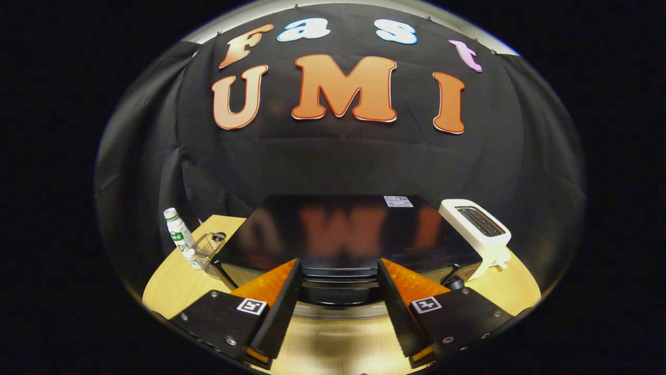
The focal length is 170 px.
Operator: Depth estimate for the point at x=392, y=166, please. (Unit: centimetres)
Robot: 57.6 cm.
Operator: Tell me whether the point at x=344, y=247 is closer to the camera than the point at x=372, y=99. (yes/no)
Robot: Yes.
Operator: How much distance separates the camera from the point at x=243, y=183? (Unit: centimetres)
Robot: 65.1 cm.
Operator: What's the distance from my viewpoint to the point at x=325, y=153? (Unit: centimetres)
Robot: 57.1 cm.
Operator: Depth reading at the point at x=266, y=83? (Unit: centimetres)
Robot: 44.6 cm.
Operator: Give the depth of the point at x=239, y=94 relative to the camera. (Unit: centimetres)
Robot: 46.9 cm.
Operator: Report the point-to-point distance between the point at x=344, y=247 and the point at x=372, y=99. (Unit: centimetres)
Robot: 52.4 cm.
